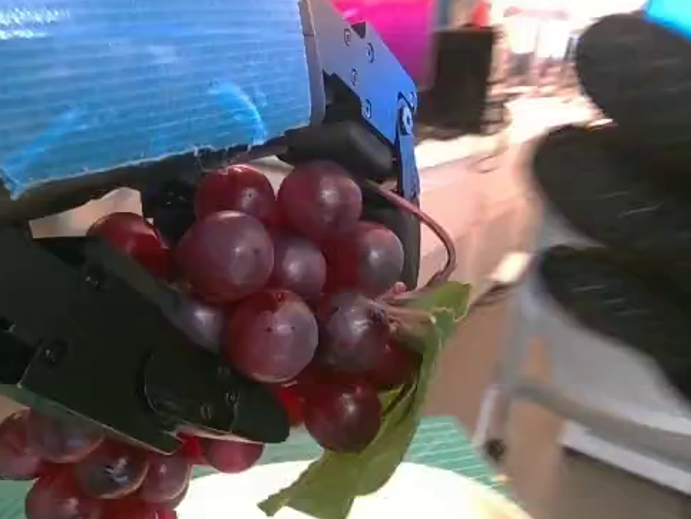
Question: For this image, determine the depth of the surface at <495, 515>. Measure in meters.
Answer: approx. 0.304 meters

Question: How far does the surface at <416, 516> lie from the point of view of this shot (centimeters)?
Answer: approx. 32.3 centimeters

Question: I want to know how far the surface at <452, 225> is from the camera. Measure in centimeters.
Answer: approx. 172.2 centimeters

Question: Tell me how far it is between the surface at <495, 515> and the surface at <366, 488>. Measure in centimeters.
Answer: approx. 20.6 centimeters

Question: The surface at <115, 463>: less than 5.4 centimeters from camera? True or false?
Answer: false

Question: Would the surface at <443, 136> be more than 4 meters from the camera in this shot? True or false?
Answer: false

